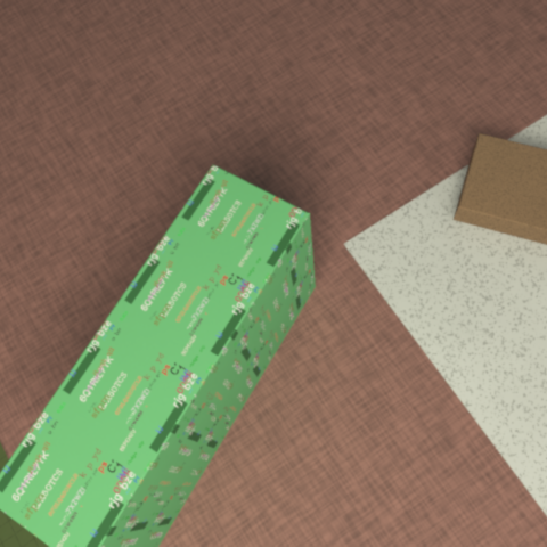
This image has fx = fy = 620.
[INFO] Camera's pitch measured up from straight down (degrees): 20
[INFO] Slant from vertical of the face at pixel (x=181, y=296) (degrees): 90
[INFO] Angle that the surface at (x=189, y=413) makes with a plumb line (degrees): 1
